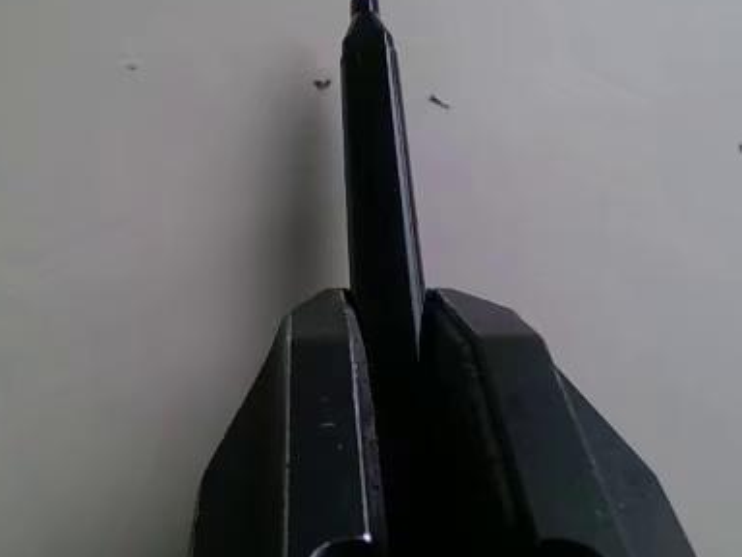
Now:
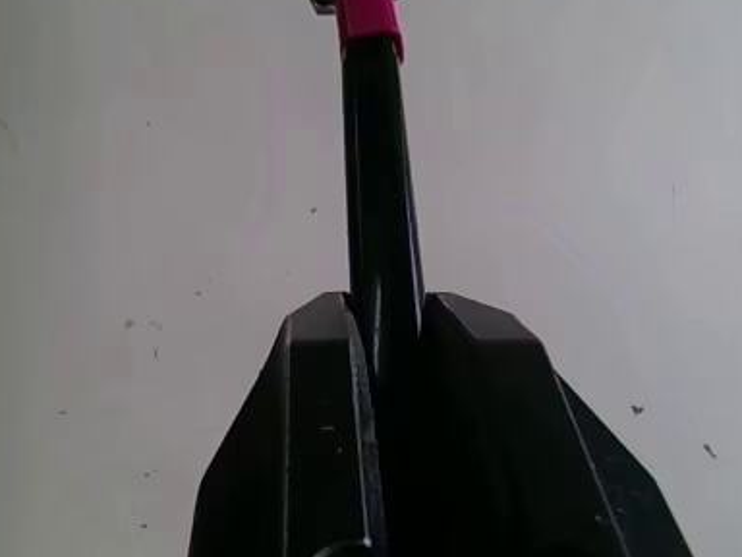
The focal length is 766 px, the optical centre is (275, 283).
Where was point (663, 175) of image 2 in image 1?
out of view
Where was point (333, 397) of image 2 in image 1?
on the gripper
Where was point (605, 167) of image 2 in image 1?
out of view
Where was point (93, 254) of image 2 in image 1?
out of view
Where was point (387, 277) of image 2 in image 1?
on the gripper
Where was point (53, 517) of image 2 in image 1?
out of view
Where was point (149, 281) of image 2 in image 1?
out of view
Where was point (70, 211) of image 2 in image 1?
out of view
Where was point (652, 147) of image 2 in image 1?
out of view
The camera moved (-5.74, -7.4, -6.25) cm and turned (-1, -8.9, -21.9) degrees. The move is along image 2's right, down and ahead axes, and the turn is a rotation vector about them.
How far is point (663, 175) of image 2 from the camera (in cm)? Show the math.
Same point in image 1: out of view, so can't triangulate
Estimated depth ≈ 22.3 cm
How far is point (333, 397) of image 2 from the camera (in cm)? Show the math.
Same point in image 1: it moves with the camera, so can't triangulate
Estimated depth ≈ 6.9 cm
